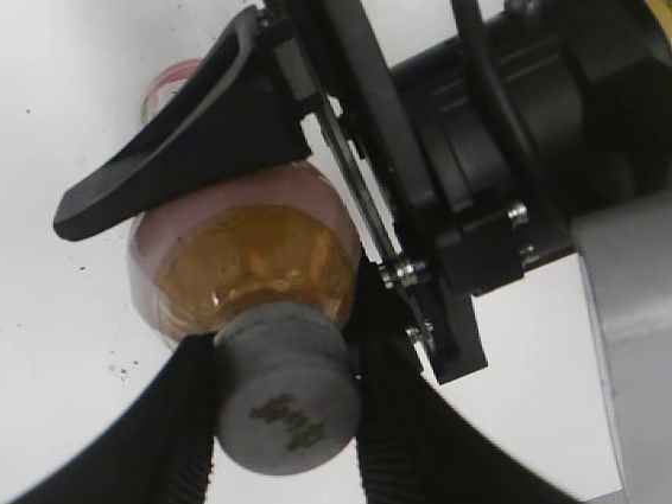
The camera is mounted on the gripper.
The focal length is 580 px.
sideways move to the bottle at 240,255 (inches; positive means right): -0.4
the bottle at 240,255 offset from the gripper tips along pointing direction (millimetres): 19
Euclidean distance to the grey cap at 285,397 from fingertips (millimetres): 20
